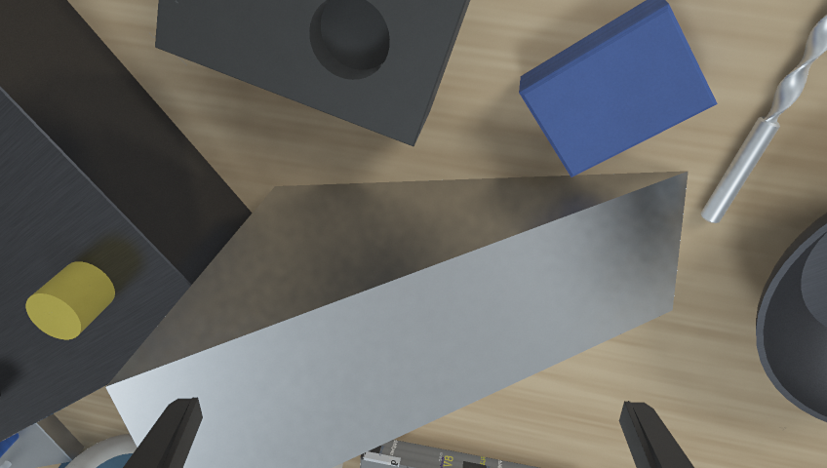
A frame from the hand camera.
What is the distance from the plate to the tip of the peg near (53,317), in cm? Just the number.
2
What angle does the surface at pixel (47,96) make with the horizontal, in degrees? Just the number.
90
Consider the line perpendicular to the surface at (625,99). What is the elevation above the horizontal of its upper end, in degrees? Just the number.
90
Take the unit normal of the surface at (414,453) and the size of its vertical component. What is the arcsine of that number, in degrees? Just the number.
0
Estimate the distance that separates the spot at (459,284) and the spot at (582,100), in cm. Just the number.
7
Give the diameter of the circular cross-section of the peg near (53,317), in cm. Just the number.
2
